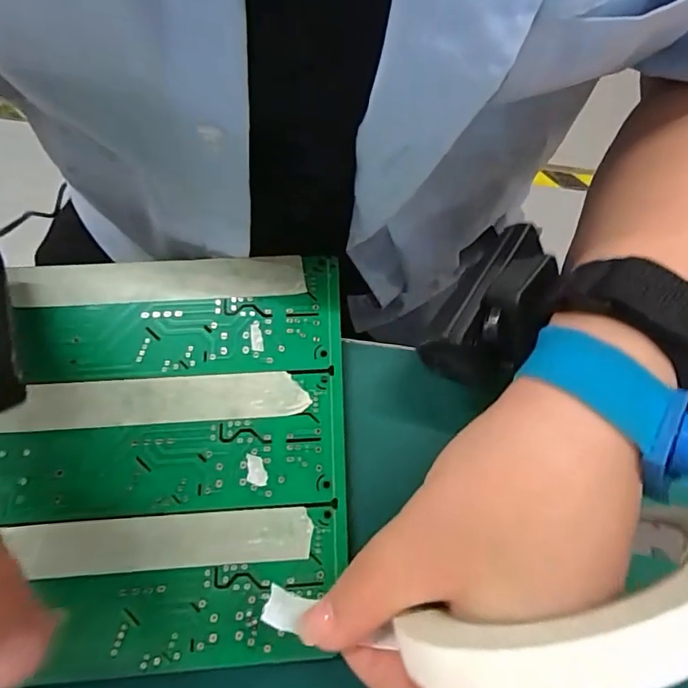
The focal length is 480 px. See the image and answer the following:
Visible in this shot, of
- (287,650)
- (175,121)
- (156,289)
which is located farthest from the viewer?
(156,289)

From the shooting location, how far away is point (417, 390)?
0.222 metres

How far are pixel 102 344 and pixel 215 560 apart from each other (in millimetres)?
108

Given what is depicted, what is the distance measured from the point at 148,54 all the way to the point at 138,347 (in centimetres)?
12.8

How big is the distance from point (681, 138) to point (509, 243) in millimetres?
86

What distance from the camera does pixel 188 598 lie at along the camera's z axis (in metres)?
0.208

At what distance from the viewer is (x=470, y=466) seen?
0.135m

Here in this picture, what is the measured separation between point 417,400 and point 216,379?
9.2 cm

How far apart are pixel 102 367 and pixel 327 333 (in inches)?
4.00

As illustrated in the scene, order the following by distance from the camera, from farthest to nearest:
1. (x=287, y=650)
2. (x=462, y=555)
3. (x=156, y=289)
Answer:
(x=156, y=289), (x=287, y=650), (x=462, y=555)

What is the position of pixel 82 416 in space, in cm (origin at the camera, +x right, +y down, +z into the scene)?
(-11.2, 3.1, 22.3)

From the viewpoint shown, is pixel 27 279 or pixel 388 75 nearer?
pixel 388 75

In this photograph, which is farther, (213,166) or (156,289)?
(156,289)

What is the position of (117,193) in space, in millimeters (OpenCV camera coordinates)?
(-113, -76, 252)

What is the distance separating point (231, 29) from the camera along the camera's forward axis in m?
0.147

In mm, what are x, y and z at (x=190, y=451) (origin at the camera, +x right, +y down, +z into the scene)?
(-66, 47, 221)

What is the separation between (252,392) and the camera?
0.740ft

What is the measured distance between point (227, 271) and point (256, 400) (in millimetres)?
64

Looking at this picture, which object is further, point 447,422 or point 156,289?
point 156,289

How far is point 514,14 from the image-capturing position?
0.397 ft

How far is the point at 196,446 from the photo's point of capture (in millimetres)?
222

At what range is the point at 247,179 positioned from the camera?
0.187 meters

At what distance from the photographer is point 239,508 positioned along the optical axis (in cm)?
21.5
